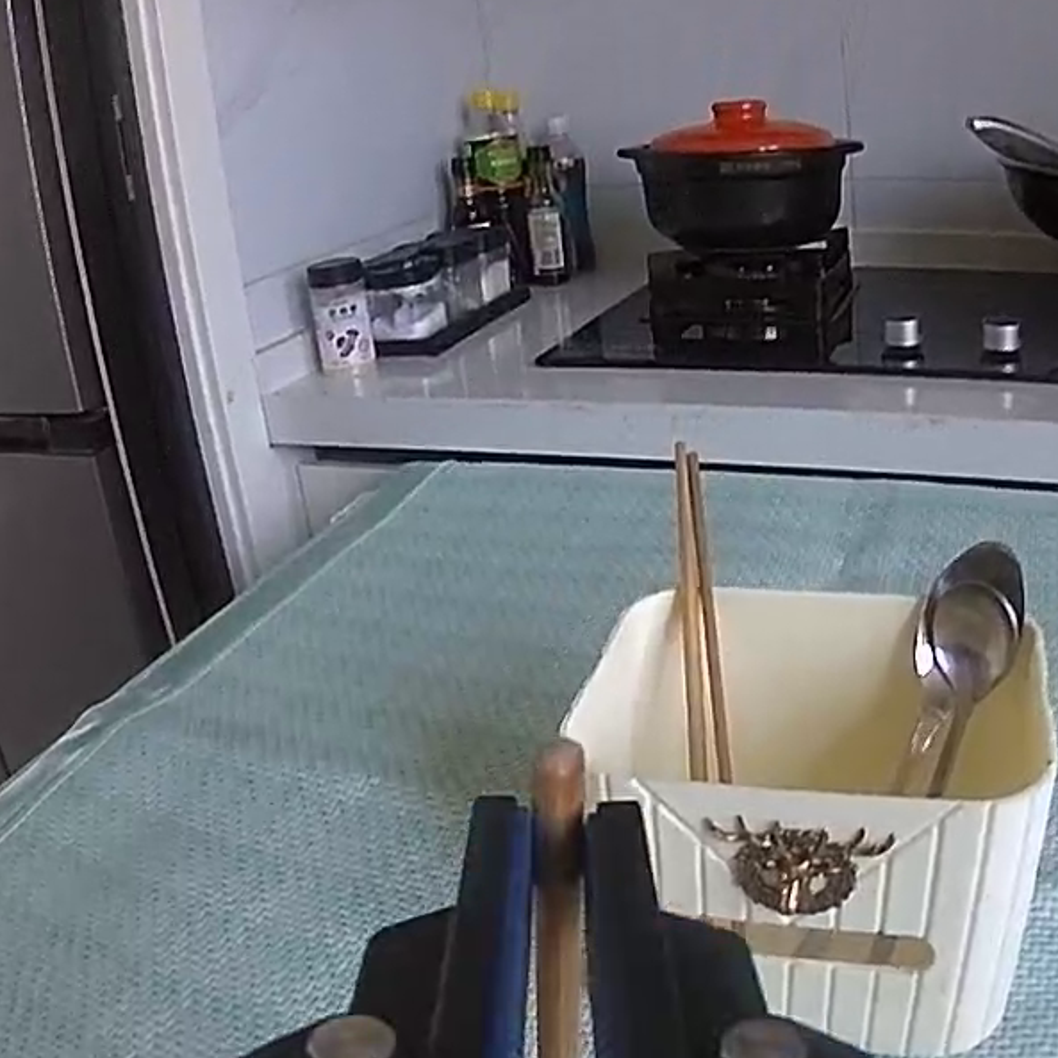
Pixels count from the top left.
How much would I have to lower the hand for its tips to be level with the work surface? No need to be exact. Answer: 10 inches
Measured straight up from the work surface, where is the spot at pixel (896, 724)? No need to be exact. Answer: 3 inches
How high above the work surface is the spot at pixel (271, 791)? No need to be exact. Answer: 0 inches
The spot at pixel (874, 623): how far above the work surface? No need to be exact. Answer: 5 inches
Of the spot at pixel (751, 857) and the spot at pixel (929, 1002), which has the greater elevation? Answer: the spot at pixel (751, 857)
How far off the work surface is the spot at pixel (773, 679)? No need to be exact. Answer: 4 inches
